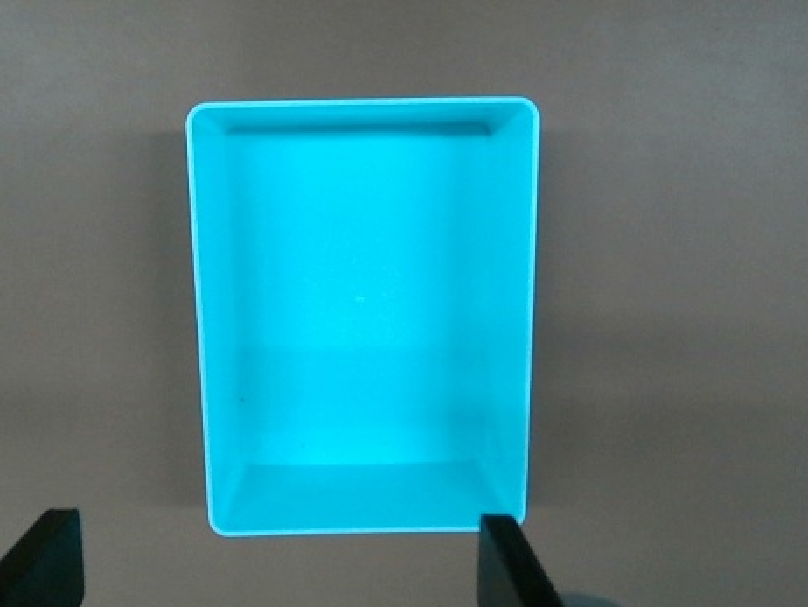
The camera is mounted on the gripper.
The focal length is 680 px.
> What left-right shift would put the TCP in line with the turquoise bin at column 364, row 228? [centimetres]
right by 4.2 centimetres
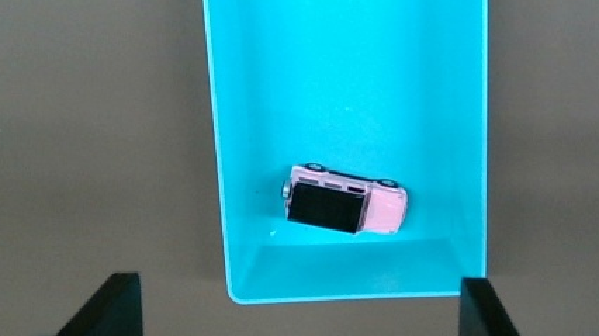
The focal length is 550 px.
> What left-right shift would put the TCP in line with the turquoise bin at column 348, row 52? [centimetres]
right by 2.2 centimetres
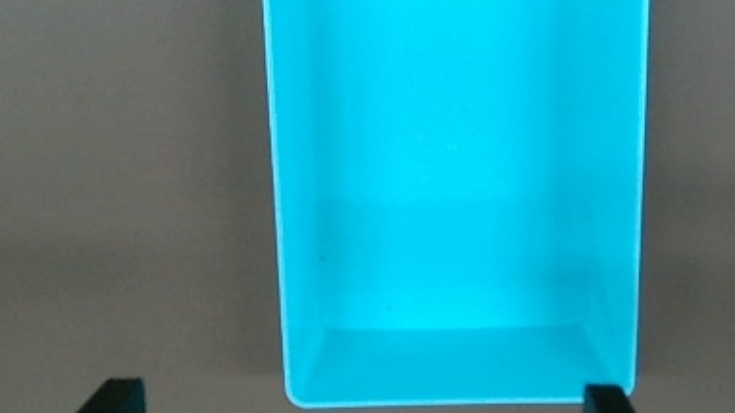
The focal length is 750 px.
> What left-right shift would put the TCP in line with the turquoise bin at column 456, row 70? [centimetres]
right by 4.2 centimetres
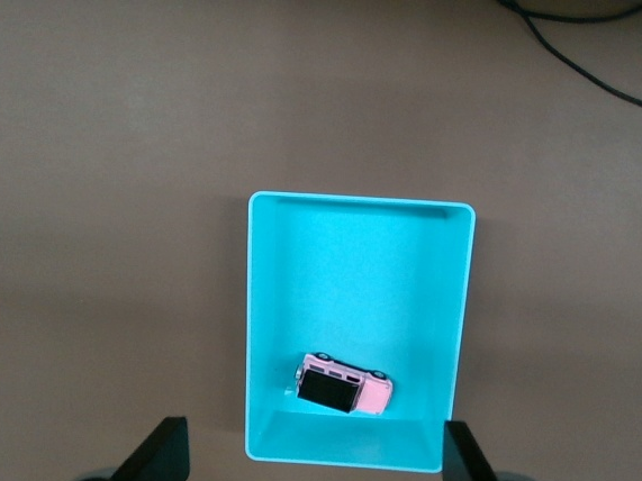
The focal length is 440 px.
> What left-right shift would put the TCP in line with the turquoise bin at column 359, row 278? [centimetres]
right by 2.9 centimetres
